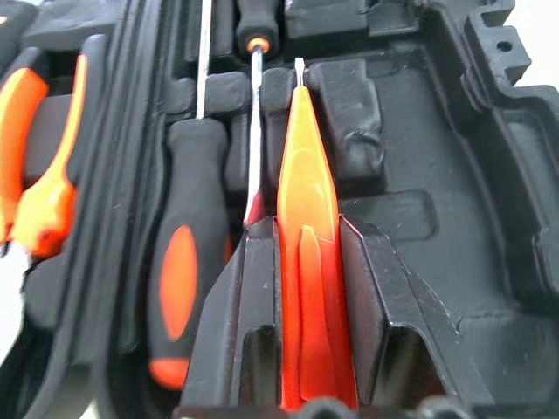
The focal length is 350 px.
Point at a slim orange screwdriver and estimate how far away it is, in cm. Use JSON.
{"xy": [307, 175], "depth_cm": 9.7}
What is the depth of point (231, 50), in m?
0.153
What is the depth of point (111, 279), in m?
0.105
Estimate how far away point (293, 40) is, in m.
0.150
